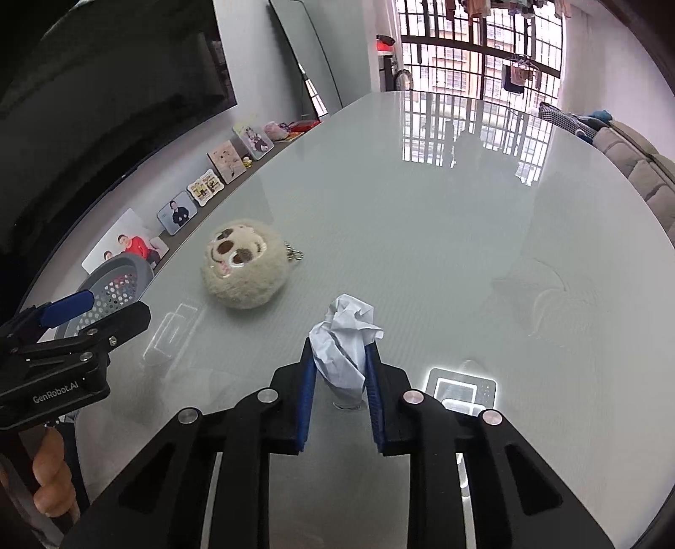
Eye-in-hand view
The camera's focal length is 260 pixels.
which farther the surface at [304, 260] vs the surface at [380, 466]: the surface at [304, 260]
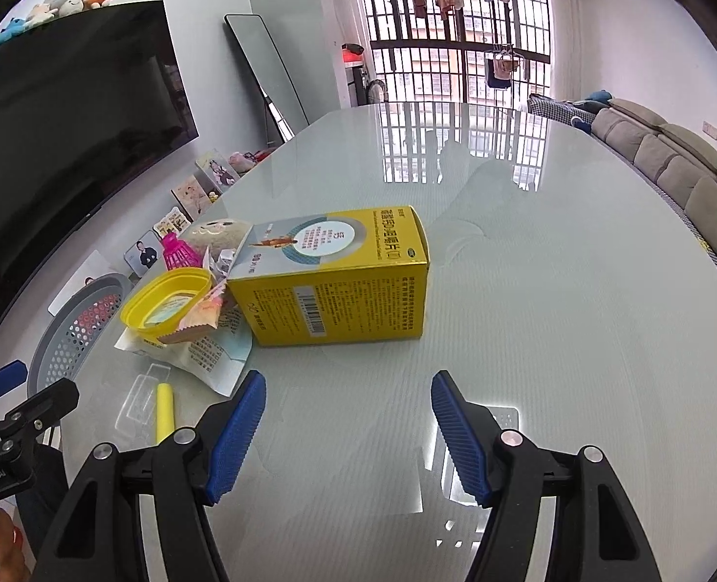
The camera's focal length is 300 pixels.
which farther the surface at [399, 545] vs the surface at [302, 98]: the surface at [302, 98]
